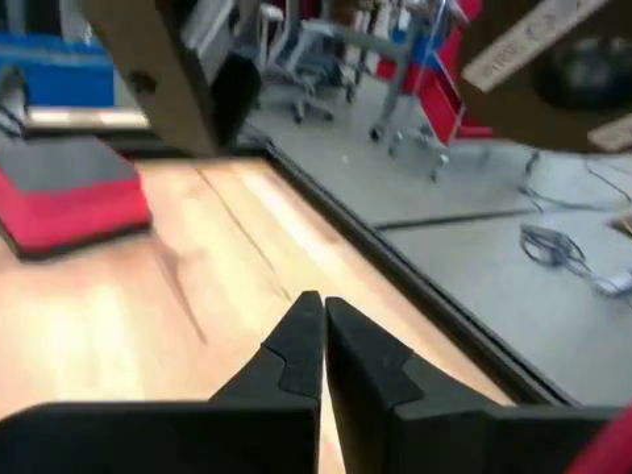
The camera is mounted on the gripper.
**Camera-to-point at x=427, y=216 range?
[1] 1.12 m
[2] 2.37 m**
[2] 2.37 m

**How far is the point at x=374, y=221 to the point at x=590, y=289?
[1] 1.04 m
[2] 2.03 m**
[1] 1.04 m

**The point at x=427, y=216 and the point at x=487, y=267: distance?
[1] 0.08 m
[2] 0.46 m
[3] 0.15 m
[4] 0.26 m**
[2] 0.46 m

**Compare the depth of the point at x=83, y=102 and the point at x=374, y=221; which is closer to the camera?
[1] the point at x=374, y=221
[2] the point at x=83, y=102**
[2] the point at x=83, y=102

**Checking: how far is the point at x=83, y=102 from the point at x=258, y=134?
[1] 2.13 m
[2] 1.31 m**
[2] 1.31 m

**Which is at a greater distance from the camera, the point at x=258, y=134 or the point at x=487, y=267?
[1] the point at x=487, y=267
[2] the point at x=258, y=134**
[1] the point at x=487, y=267

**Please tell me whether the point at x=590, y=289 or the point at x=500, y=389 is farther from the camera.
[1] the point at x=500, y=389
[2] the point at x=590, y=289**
[2] the point at x=590, y=289

